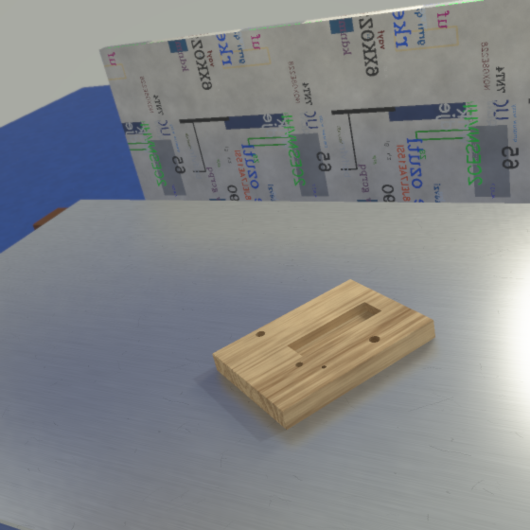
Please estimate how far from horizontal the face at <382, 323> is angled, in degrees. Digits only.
0
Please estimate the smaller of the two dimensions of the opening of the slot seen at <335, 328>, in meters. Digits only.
0.026
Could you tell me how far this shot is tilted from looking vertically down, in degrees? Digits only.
63
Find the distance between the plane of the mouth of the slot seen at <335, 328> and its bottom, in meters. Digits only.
0.010
